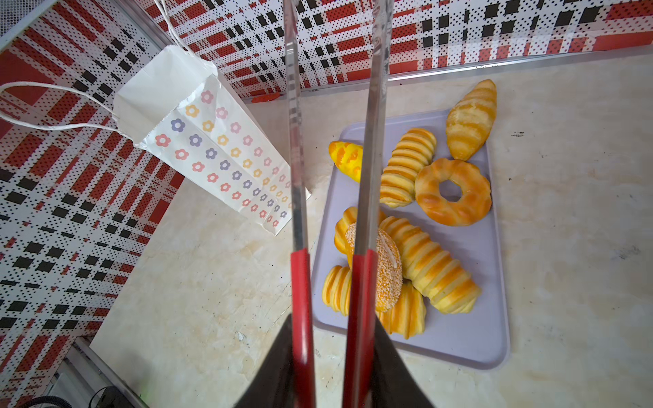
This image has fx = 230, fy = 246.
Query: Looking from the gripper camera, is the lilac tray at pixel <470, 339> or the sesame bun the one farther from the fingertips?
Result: The lilac tray.
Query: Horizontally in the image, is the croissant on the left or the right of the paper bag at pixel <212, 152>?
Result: Right.
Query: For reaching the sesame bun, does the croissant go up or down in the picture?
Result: Down.
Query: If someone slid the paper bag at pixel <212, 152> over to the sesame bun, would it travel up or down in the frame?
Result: Down.
